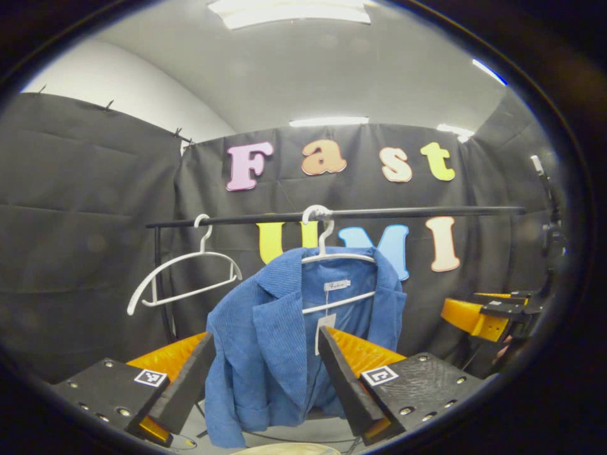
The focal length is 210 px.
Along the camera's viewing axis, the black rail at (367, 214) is 34.0 cm out.
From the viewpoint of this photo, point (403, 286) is 87.6 cm away.
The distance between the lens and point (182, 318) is 89.9 cm.
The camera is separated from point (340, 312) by 37.9 cm.
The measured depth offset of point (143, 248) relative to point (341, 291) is 44.4 cm.
